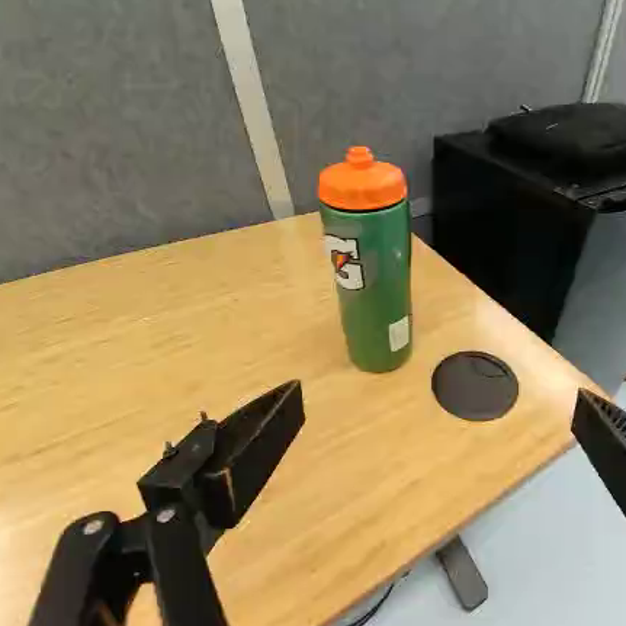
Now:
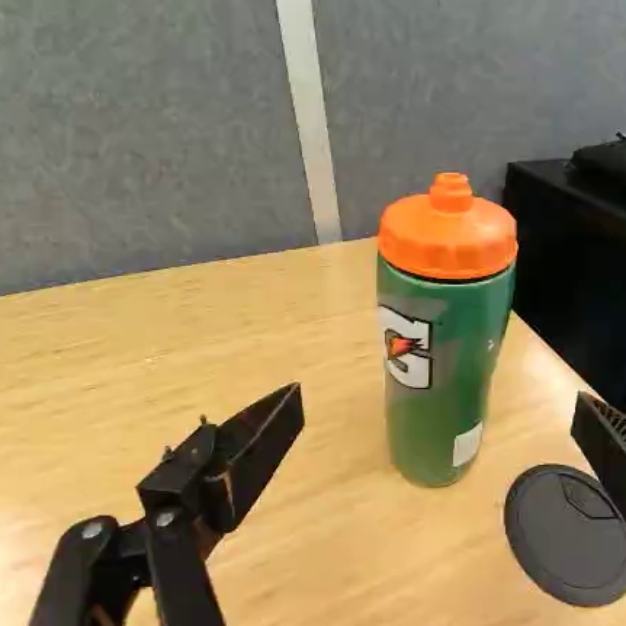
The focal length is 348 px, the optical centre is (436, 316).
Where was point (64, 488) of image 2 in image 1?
[104, 406]
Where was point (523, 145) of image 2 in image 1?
[446, 120]
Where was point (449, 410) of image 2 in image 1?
[381, 305]
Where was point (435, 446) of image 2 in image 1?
[377, 336]
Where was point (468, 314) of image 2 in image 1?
[378, 232]
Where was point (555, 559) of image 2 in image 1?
[464, 401]
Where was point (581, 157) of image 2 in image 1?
[494, 128]
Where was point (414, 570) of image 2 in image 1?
[371, 416]
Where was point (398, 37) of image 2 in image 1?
[323, 32]
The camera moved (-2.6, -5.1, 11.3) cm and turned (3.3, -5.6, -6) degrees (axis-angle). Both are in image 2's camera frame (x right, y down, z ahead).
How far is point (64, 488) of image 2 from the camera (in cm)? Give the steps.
Match in image 1: (104, 406)
Lens distortion: too large to triangulate
Depth by eye ≈ 24.4 cm
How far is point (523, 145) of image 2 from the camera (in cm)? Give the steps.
Match in image 1: (446, 120)
Lens distortion: small
With the camera's turn undone = (446, 120) rotated by (-3.3, 5.6, 6) degrees = (498, 148)
Shift in x = 498 - 523 = -25 px
Pixels from centre = 498 - 436 = 62 px
Depth = (focal length * move right - pixels from centre * move ahead) / shift = (348 * (-2.6) - 62 * 11.3) / (-25) = (-904.8 - 700.6) / (-25) = -1605.4 / (-25) = 64.2 cm
